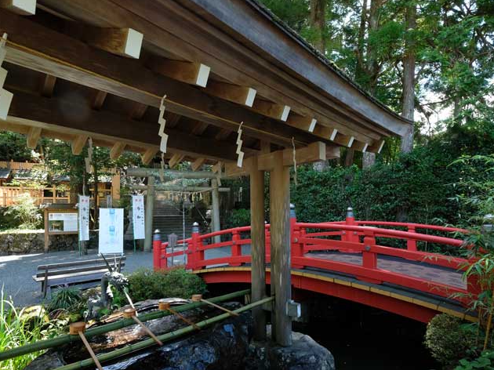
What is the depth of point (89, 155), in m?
2.738
